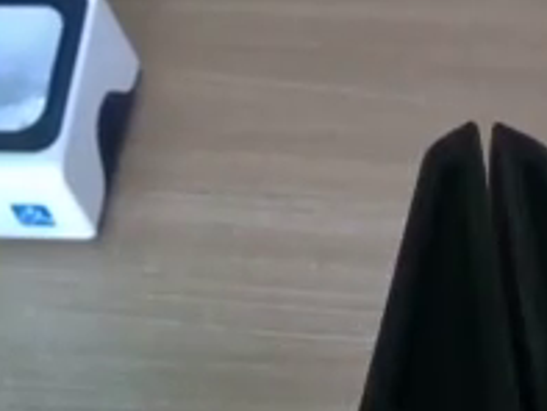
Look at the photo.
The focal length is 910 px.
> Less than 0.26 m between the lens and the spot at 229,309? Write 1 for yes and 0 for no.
0
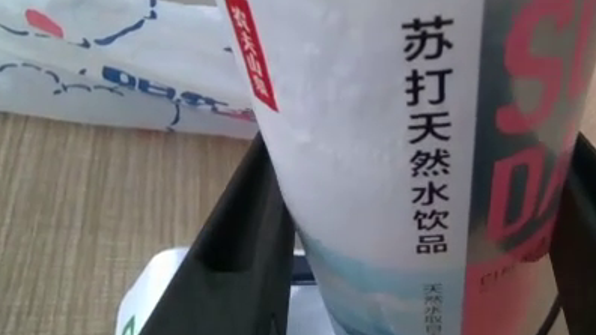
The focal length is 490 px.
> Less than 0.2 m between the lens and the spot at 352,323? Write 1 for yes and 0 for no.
1
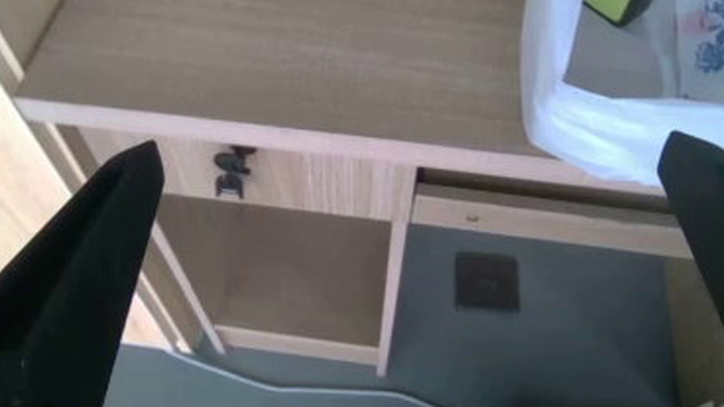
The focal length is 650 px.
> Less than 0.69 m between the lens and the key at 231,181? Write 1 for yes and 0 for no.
1
